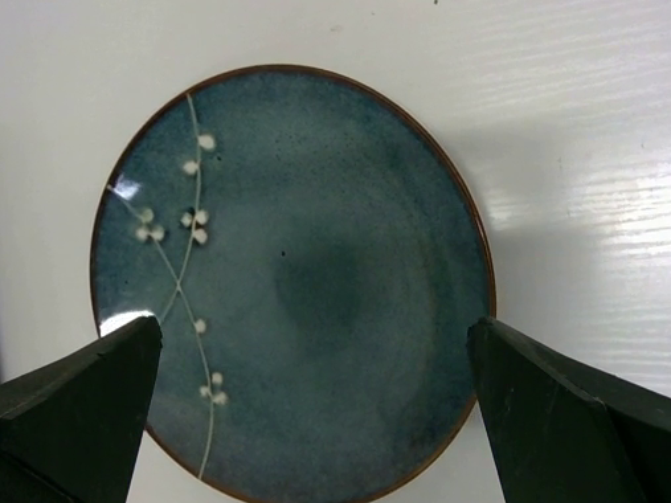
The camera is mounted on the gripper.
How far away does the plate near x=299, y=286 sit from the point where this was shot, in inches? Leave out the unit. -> 10.1
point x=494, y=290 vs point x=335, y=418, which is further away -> point x=335, y=418
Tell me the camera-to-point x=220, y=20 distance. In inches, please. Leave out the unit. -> 10.6
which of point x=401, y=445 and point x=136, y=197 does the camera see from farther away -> point x=136, y=197
